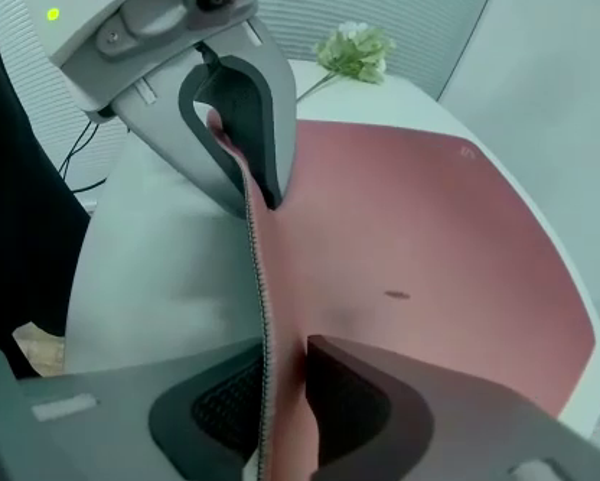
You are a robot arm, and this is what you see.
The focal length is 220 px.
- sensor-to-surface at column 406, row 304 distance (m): 0.132
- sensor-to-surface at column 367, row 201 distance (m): 0.179
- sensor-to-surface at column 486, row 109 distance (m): 0.707
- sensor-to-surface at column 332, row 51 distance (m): 0.387
